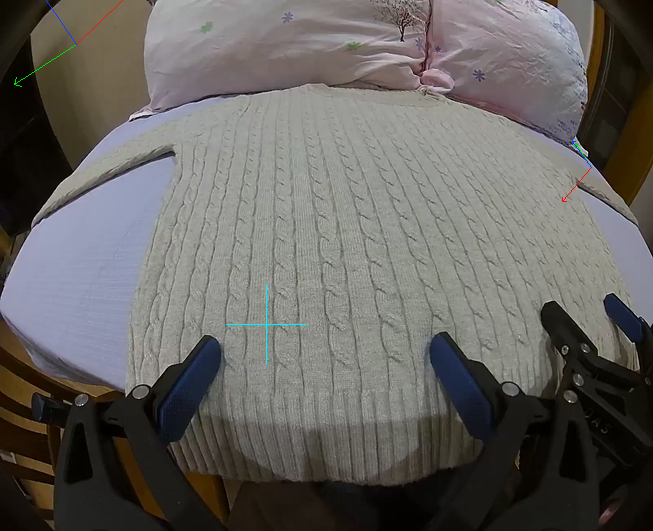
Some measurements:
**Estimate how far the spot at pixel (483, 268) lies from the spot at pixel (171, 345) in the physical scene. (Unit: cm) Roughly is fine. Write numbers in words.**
Nineteen centimetres.

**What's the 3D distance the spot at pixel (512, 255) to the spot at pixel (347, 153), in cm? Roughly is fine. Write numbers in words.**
Sixteen centimetres.

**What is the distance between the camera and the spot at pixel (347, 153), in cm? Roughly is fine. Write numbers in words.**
Twenty-one centimetres.

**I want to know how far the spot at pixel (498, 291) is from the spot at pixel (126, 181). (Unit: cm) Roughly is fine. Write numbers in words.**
Thirty-six centimetres.

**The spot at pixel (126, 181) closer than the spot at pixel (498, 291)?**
No.

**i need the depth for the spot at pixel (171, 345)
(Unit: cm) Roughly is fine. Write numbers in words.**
Eleven centimetres.

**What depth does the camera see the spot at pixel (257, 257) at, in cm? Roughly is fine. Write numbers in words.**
Fourteen centimetres.

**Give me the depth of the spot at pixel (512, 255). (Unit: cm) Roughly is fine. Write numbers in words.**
Fourteen centimetres.

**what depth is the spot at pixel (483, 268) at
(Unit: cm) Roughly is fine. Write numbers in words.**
Fourteen centimetres.

